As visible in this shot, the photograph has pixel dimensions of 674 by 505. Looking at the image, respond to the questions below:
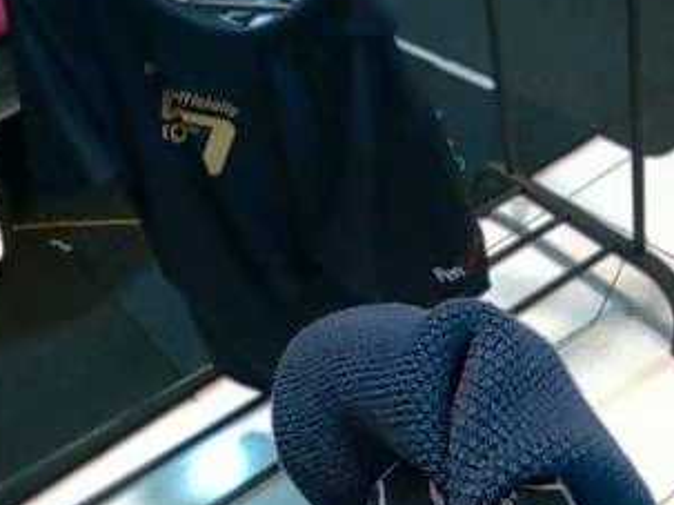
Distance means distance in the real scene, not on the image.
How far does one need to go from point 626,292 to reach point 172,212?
806 mm

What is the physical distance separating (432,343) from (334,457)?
2.3 centimetres

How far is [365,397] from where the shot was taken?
10.7cm

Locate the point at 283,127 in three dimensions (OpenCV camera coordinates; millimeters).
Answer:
(-40, -98, 741)

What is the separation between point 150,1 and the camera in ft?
2.381

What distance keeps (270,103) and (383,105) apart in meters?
0.090

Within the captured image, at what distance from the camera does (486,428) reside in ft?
0.308

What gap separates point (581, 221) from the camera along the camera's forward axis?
1317 mm

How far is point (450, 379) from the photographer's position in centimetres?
10.1

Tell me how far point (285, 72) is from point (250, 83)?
3.2 centimetres

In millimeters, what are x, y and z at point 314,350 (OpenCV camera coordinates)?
(-3, 13, 122)

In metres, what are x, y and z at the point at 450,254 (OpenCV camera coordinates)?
(0.106, 0.003, 0.825)

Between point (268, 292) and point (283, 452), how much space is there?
73.7 centimetres

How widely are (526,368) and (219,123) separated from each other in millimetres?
689

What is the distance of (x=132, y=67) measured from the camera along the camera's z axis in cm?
77.2

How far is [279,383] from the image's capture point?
127 millimetres

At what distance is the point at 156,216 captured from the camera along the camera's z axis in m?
0.858

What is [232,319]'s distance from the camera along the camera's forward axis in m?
0.903
